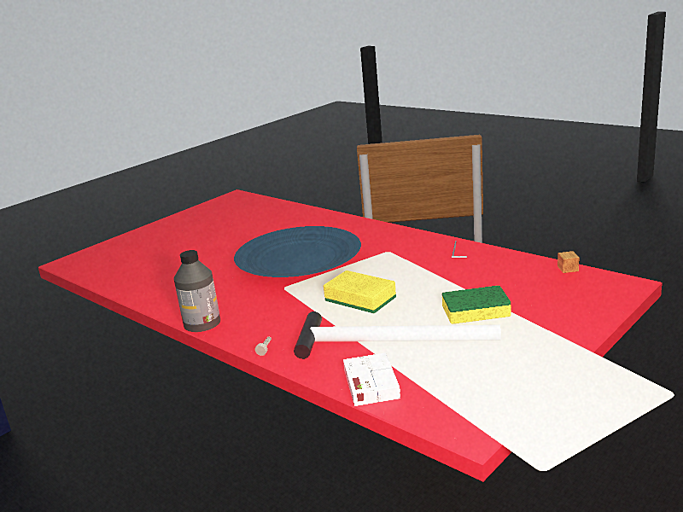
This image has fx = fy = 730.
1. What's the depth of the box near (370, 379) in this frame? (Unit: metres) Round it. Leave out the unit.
1.0
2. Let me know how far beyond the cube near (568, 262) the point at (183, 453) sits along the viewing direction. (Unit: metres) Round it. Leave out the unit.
1.1
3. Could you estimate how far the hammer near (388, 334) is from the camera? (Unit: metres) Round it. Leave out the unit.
1.2
